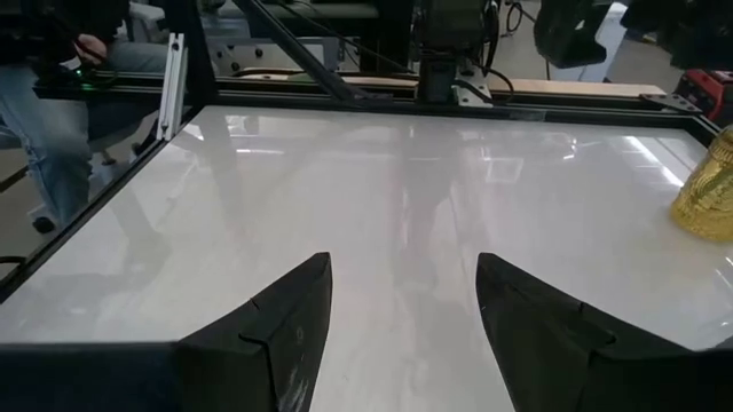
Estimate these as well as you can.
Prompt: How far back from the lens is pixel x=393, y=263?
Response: 33.1 centimeters

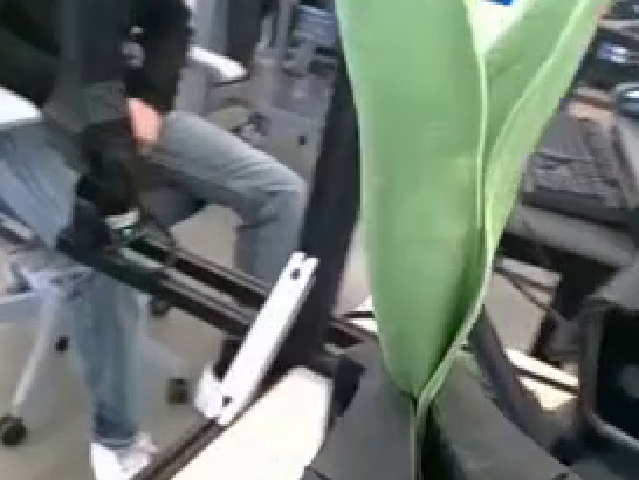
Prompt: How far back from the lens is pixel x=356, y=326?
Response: 71.7 centimeters

